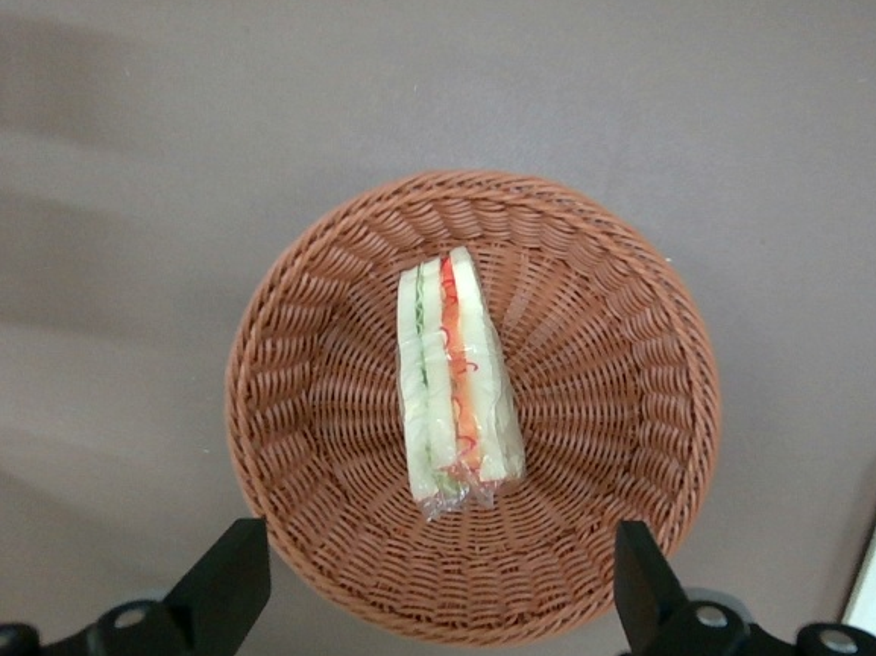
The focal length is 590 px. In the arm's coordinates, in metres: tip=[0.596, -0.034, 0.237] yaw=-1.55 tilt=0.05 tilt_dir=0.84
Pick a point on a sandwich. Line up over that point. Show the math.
Sandwich: pixel (453, 386)
Where the gripper would land: (471, 414)
Error right in the image ≈ -0.010 m
Error up in the image ≈ 0.012 m
Image right, in the arm's axes = (cos(yaw), sin(yaw)) = (cos(-1.55), sin(-1.55)) = (0.021, -1.000)
Image up, in the arm's axes = (-sin(yaw), cos(yaw)) = (1.000, 0.021)
Move = error right × image right + error up × image up = -0.010 × (0.021, -1.000) + 0.012 × (1.000, 0.021) = (0.012, 0.010) m
Target = tip + move = (0.596, -0.034) + (0.012, 0.010) = (0.608, -0.024) m
Length of the move = √(0.012² + 0.010²) = 0.016 m
Lined up already (within 0.02 m)? 0.016 < 0.02, so yes
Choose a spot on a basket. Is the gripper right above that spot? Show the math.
Basket: pixel (608, 425)
Where the gripper would land: (471, 414)
Error right in the image ≈ 0.083 m
Error up in the image ≈ -0.035 m
Image right, in the arm's axes = (cos(yaw), sin(yaw)) = (cos(-1.55), sin(-1.55)) = (0.021, -1.000)
Image up, in the arm's axes = (-sin(yaw), cos(yaw)) = (1.000, 0.021)
Move = error right × image right + error up × image up = 0.083 × (0.021, -1.000) + (-0.035) × (1.000, 0.021) = (-0.033, -0.084) m
Target = tip + move = (0.596, -0.034) + (-0.033, -0.084) = (0.563, -0.118) m
Length of the move = √((-0.033)² + (-0.084)²) = 0.090 m
Lined up (within 0.02 m)? 0.090 ≥ 0.02, so no
